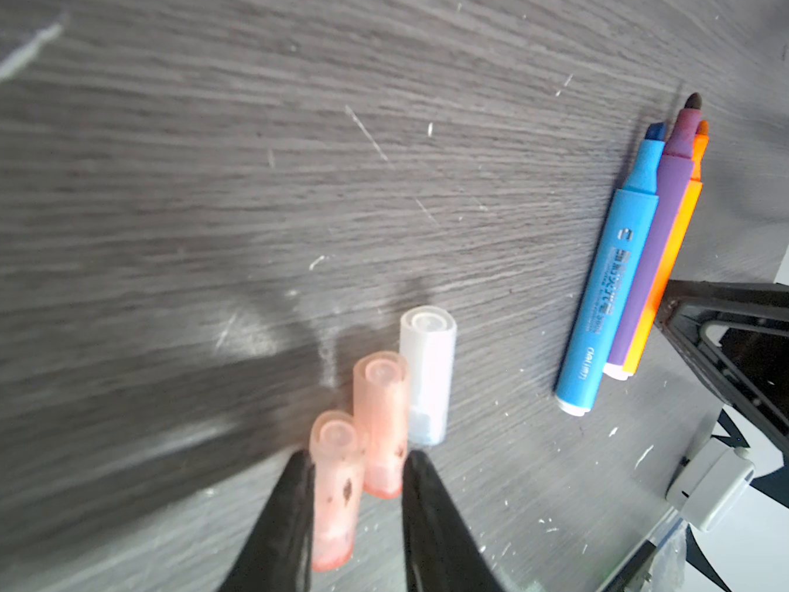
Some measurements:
will need to grip the translucent pinkish pen cap at pixel (x=382, y=378), how wide is it
Use mm. Tell me briefly.
Looks like 14 millimetres.
At what distance from the camera does the orange pen at pixel (x=620, y=371) appear? Use mm. Answer in a sentence.
The depth is 198 millimetres.
Along the viewing direction, how far away is the translucent pinkish pen cap at pixel (x=382, y=378)? Use mm. Answer in a sentence.
The camera is 103 millimetres from the translucent pinkish pen cap at pixel (x=382, y=378).
